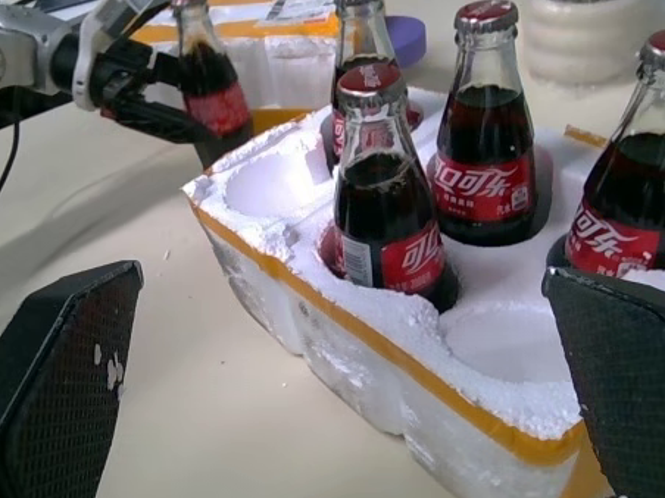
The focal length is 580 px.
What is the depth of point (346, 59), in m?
0.356
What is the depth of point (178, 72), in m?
0.449
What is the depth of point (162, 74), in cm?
45.3
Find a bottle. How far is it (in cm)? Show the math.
Position in the image: (486, 171)
Edge pixels: (474, 3), (488, 246)
Apparent size = √((488 − 474)² + (246 − 3)²) = 243 px
Real size ≈ 12.0 cm
Depth = focal length × real size ÷ apparent size = 580 × 12.0 ÷ 243 = 28.6 cm
